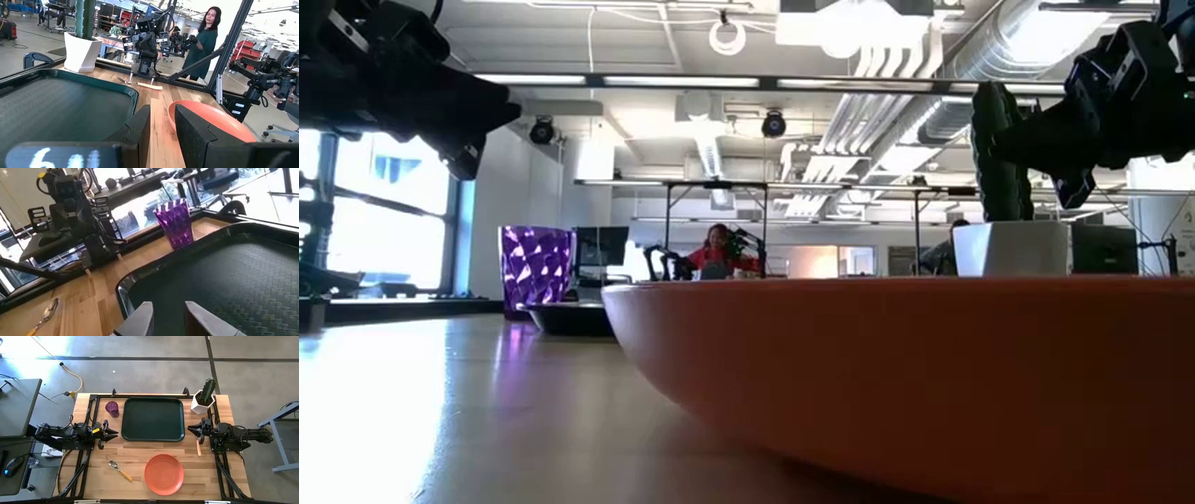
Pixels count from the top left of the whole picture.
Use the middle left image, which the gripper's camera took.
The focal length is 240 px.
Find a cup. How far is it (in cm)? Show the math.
Position in the image: (175, 224)
Edges: (163, 228), (190, 219)
Size in pixels = √((190 − 163)² + (228 − 219)²) = 28 px
Actual size ≈ 7.1 cm
Depth = focal length × actual size / size in pixels = 240 × 7.1 / 28 = 60.9 cm
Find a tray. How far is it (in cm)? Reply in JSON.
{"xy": [261, 296], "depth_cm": 35.8}
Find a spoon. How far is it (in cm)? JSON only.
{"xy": [37, 324], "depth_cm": 56.4}
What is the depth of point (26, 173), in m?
2.70
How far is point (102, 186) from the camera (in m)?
1.34
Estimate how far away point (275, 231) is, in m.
0.48
